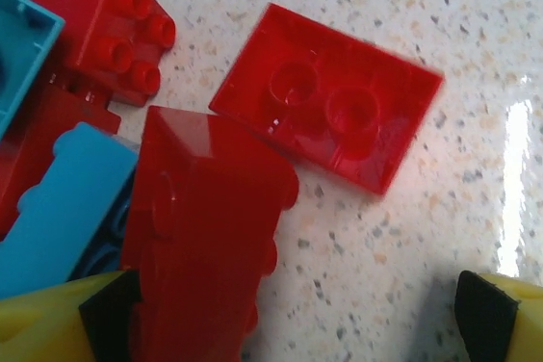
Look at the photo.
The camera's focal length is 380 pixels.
Your fingertips get to the light blue brick seen at [49, 209] if you move the hand 2 inches to the left, 1 inch up and 0 inches forward.
Going by the hand-eye camera, the hand must shift toward the studded red brick seen at [102, 12] up.
Relative to the end effector, the studded red brick seen at [102, 12] falls on the left.
